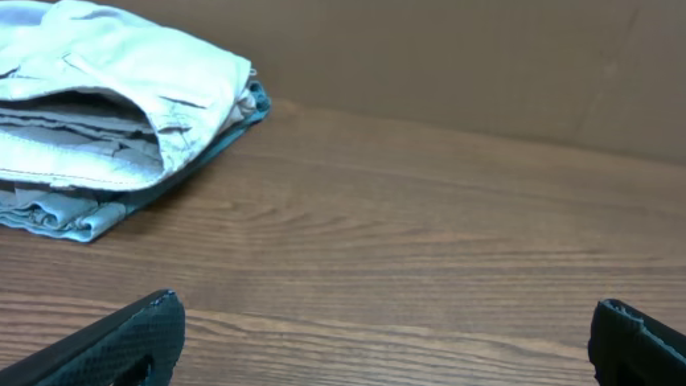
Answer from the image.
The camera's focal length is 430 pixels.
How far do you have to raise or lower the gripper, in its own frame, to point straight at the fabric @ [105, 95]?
0.023 meters down
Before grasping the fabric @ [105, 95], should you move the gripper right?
no
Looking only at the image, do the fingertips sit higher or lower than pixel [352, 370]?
higher
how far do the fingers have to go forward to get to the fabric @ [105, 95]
0.240 meters
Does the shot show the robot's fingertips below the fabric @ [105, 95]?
yes
